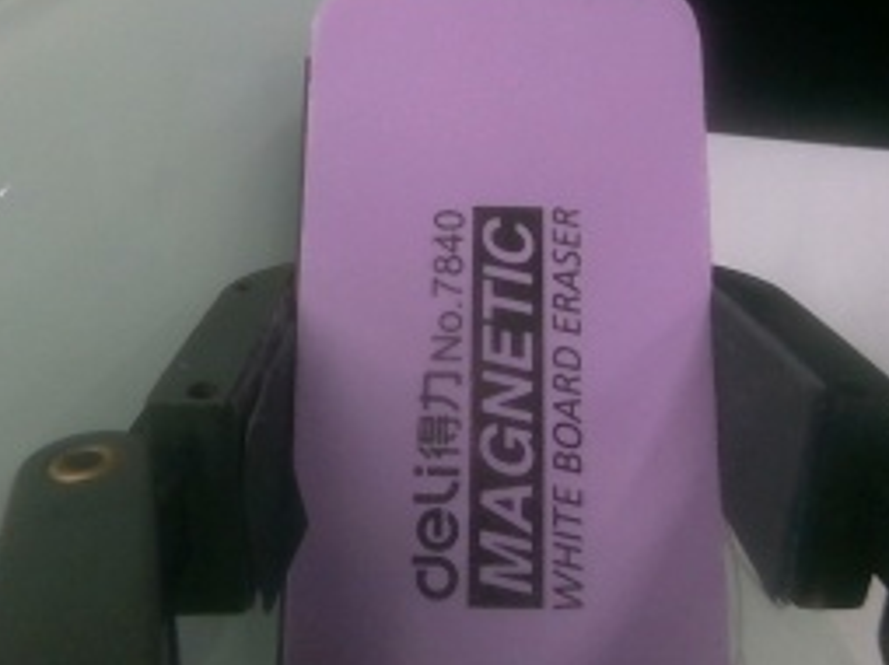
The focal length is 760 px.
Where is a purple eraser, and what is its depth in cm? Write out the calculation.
Position in the image: (509, 565)
Edge pixels: (299, 334), (708, 334)
Apparent size = 708 - 299 = 409 px
Actual size ≈ 4.4 cm
Distance = focal length * actual size / apparent size = 760 * 4.4 / 409 = 8.2 cm
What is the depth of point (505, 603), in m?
0.08
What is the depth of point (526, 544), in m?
0.08
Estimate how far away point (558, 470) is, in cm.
7.9
